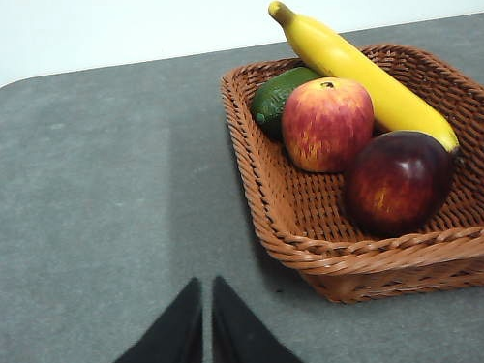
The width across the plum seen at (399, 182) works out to 0.07 m.
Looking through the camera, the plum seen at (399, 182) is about 0.25 m away.
